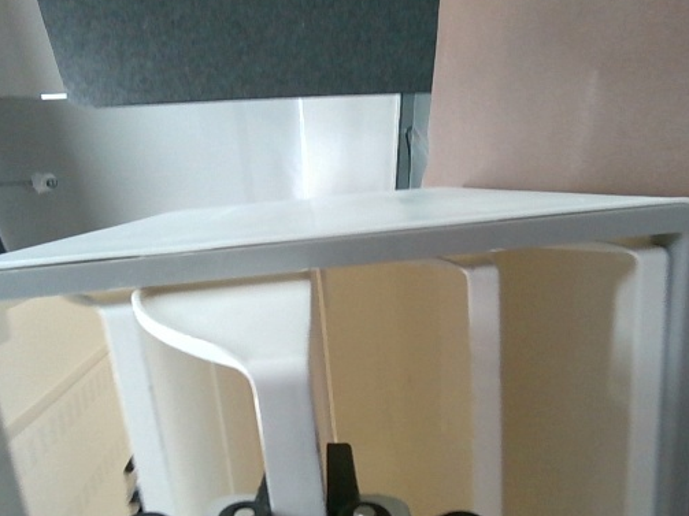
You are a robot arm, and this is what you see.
Question: Check which of the spot at [439, 371] and the spot at [95, 337] is farther from the camera.
Answer: spot at [95, 337]

Question: Would you say the spot at [17, 341] lies more than 40 cm from where the camera is? Reply YES or NO.
Answer: NO.

Question: For this image, determine the depth of the spot at [286, 490]. In centimetres, please. Number only.
Answer: 11.9

Question: how far the spot at [95, 337] from the spot at [17, 341]
In centimetres, please. Number only.
Answer: 8.0

